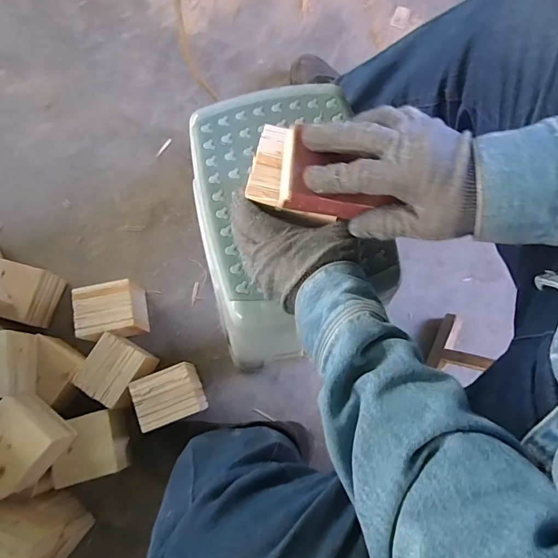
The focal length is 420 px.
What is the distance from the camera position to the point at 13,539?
529mm

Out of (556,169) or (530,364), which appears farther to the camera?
(530,364)

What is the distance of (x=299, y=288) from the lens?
1.283 feet

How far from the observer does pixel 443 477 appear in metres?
0.236

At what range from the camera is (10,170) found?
0.847m

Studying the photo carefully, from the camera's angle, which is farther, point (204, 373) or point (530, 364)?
point (204, 373)

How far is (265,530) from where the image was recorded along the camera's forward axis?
266 mm

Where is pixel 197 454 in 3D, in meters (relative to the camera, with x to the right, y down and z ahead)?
(-0.108, 0.234, 0.553)

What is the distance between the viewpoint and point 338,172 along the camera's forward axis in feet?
1.124

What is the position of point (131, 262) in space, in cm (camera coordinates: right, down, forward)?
(-28.4, -3.1, 79.9)

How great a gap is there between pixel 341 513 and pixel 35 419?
505mm

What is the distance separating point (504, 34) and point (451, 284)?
18.21 inches

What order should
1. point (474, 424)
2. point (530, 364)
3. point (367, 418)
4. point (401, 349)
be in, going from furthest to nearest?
1. point (530, 364)
2. point (401, 349)
3. point (367, 418)
4. point (474, 424)

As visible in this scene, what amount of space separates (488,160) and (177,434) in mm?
632

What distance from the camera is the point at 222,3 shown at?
0.959 metres

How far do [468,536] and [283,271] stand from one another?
250 millimetres

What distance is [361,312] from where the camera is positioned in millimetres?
332

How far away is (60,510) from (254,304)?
1.474 ft

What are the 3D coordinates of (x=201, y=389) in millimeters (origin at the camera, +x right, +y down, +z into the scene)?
(-136, 194, 729)

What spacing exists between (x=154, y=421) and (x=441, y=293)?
1.810 ft

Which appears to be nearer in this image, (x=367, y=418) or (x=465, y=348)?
(x=367, y=418)

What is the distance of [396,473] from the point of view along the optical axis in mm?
243

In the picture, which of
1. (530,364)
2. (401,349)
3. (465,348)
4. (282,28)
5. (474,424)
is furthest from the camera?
(282,28)
